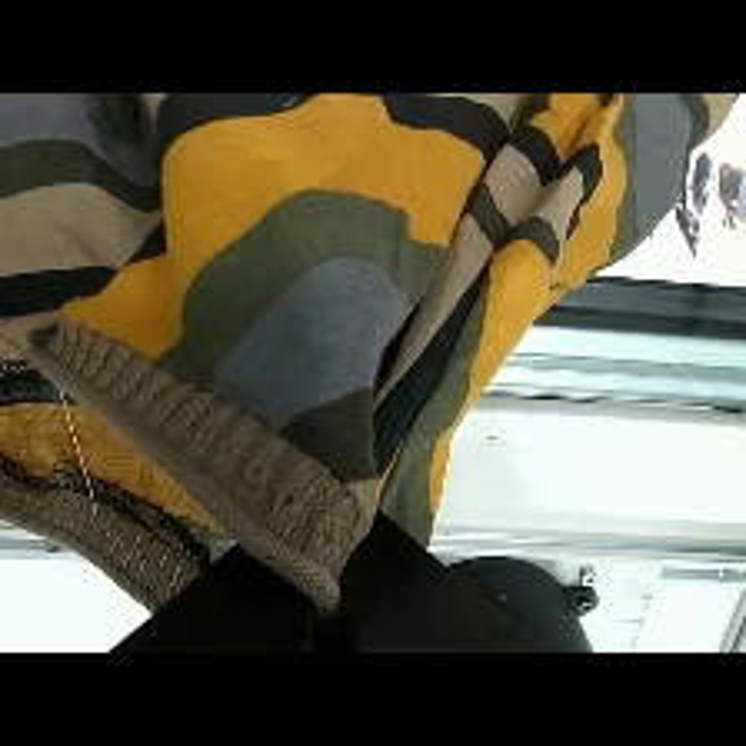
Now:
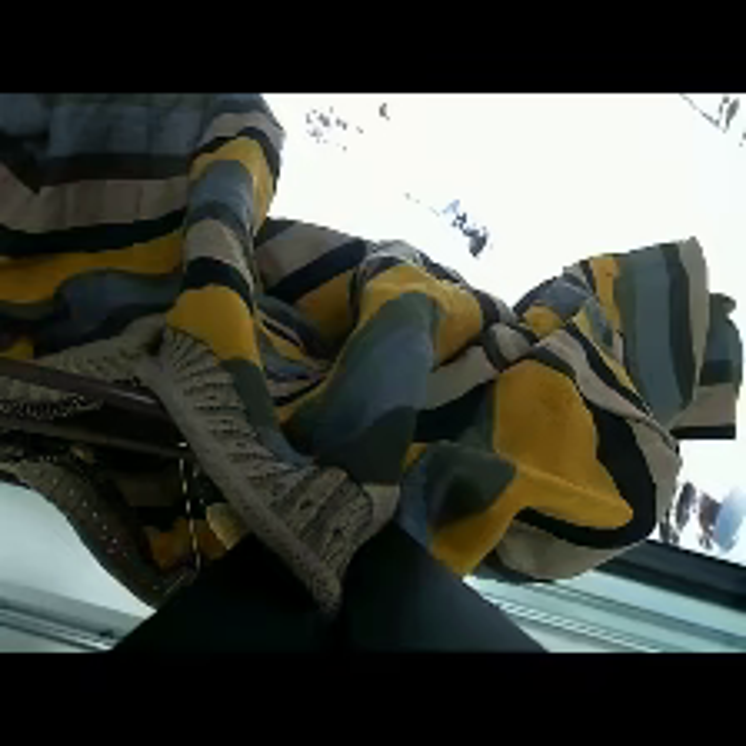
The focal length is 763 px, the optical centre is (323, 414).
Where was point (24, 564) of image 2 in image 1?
out of view
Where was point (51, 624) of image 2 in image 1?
out of view
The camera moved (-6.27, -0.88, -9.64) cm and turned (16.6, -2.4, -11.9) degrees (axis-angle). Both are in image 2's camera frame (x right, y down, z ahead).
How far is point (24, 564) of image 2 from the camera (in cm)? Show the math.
Same point in image 1: out of view, so can't triangulate
Depth by eye ≈ 48.2 cm
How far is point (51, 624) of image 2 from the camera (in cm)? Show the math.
Same point in image 1: out of view, so can't triangulate
Depth by eye ≈ 48.4 cm
